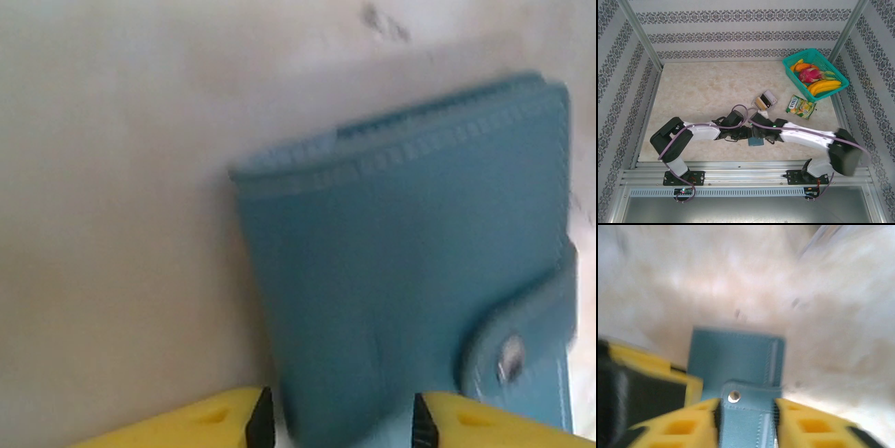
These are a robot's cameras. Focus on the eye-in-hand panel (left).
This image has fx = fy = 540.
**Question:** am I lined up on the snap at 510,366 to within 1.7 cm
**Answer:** No.

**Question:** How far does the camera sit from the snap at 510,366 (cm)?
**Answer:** 11.3 cm.

